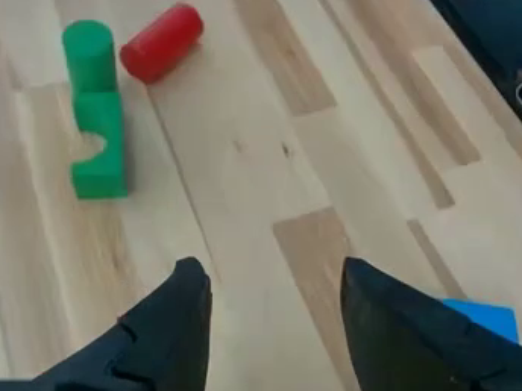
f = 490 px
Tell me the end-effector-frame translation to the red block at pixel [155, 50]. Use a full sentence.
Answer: In the tool frame, the red block at pixel [155, 50] is offset from the fingertips by 62 mm to the left, 37 mm up and 254 mm forward.
